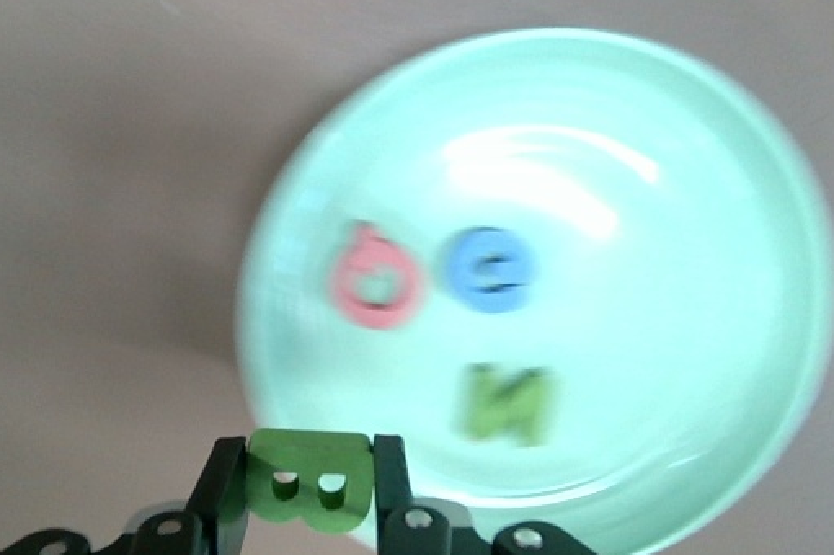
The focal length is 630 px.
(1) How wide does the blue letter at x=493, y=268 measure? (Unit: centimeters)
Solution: about 3 centimeters
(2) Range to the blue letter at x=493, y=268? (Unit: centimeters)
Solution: about 23 centimeters
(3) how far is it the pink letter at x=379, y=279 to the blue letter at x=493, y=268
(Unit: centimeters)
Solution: about 4 centimeters
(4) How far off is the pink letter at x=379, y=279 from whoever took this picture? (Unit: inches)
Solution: about 9 inches
